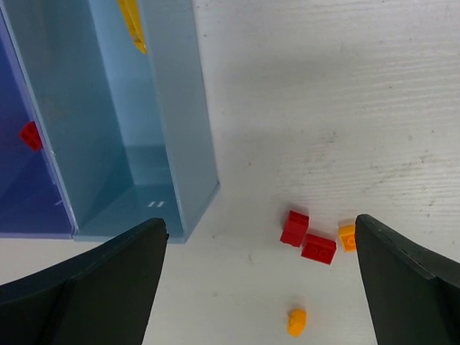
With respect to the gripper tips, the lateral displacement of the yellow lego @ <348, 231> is 0.062 metres right.
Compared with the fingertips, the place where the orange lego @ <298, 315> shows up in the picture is lower.
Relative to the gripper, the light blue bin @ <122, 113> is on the left.
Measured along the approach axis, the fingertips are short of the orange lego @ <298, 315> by 0.025 metres.
